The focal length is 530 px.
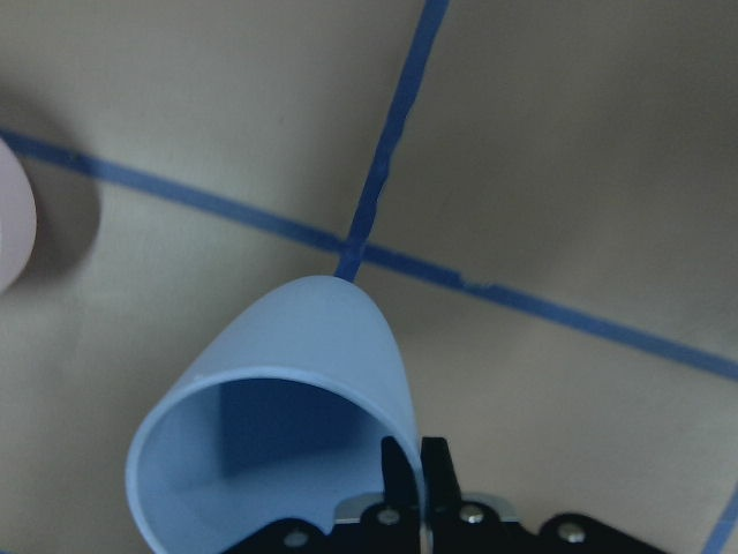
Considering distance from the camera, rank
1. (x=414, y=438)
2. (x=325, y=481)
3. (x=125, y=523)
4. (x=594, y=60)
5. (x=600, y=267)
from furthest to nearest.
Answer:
1. (x=125, y=523)
2. (x=600, y=267)
3. (x=594, y=60)
4. (x=325, y=481)
5. (x=414, y=438)

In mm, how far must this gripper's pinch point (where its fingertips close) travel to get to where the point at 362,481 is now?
29

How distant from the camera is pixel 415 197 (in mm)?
257

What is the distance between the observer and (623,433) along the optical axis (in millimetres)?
284

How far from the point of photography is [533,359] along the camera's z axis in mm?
275

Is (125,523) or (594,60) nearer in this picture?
(594,60)

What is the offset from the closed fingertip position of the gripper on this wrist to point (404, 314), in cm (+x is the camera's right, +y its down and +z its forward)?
(0.4, -4.0, 11.0)

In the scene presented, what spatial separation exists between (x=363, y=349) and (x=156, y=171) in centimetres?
15.5

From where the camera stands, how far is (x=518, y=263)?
0.264 metres

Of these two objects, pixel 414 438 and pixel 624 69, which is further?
pixel 624 69

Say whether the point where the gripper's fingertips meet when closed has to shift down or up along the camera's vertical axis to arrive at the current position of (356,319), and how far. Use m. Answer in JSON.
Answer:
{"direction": "up", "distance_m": 0.043}

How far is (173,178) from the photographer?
0.838 feet

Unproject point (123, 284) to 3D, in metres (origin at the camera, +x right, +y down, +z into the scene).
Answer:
(-0.124, 0.003, 0.267)

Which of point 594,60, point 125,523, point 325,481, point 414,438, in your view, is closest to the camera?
point 414,438

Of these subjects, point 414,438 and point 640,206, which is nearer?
point 414,438

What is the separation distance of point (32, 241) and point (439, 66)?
0.206 m

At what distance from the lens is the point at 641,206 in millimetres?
257

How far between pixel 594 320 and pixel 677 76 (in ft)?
0.391

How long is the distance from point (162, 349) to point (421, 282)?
0.137m

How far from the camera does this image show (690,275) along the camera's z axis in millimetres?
264

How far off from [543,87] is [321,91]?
0.335 ft

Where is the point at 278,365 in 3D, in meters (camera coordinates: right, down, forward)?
(-0.023, 0.021, 0.132)

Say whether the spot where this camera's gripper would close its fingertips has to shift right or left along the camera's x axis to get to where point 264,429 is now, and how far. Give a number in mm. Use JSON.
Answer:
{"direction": "left", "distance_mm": 53}

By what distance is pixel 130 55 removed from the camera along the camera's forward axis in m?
0.243

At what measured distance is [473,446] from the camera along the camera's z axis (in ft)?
0.940

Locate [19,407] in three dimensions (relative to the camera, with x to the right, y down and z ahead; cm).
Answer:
(-18.8, 6.9, 28.4)

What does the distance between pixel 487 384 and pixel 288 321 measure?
150 millimetres
